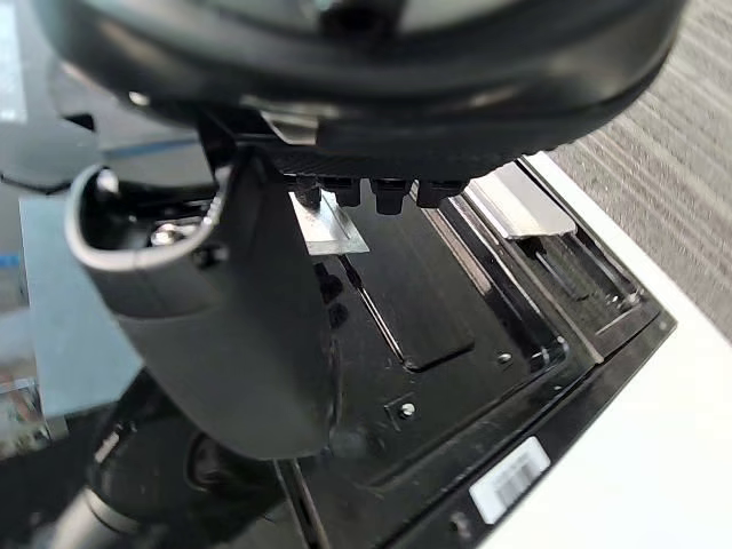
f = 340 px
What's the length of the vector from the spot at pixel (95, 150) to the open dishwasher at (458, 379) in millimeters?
244 mm

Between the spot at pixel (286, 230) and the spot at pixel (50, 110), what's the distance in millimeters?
159 mm

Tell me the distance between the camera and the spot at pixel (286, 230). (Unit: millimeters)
66 mm

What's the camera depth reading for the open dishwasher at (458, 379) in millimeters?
203 mm

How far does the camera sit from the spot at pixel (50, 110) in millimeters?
146 mm

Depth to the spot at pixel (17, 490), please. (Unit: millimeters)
140 mm

